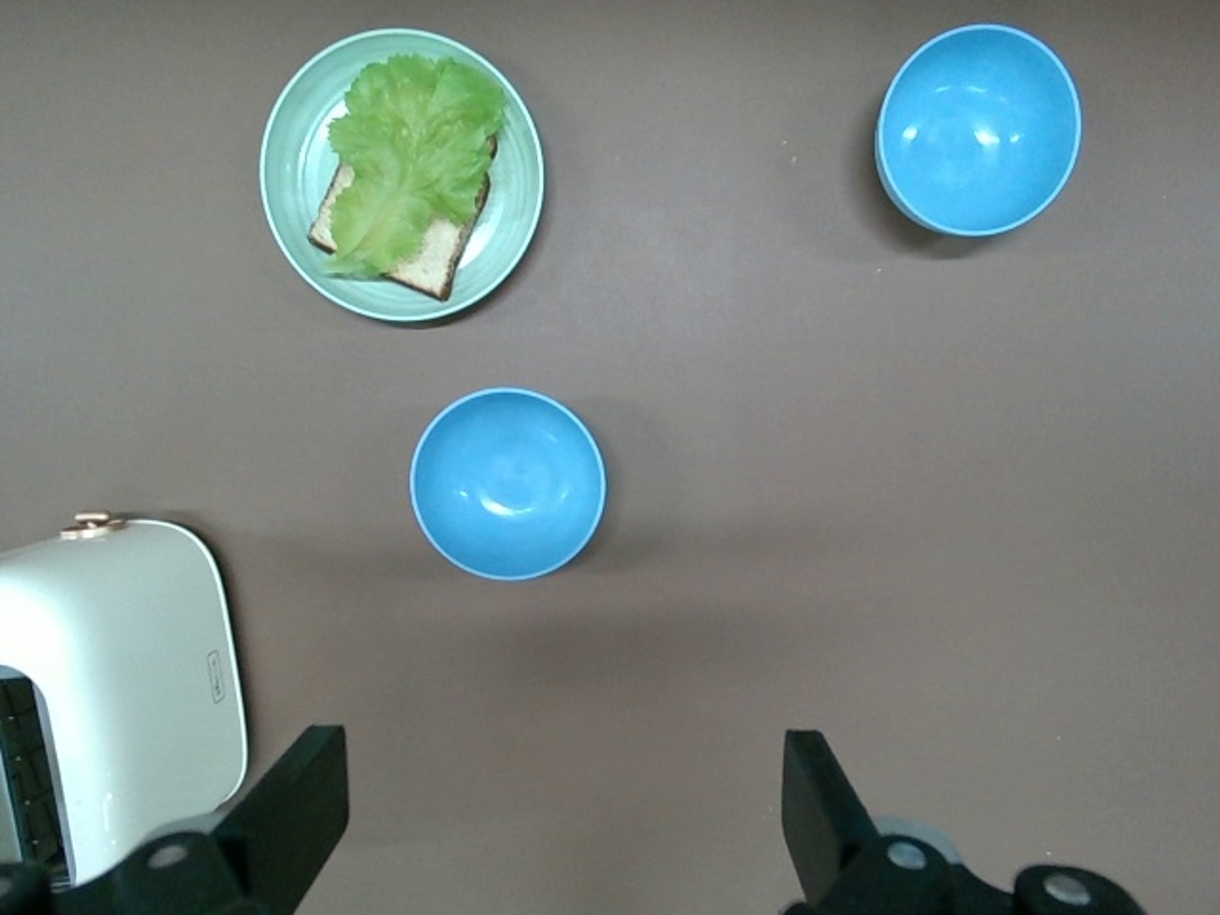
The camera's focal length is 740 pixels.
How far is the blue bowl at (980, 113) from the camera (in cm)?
48.6
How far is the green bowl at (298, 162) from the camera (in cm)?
52.5
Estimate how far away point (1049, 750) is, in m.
0.59
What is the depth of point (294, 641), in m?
0.58
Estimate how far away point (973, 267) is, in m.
0.55
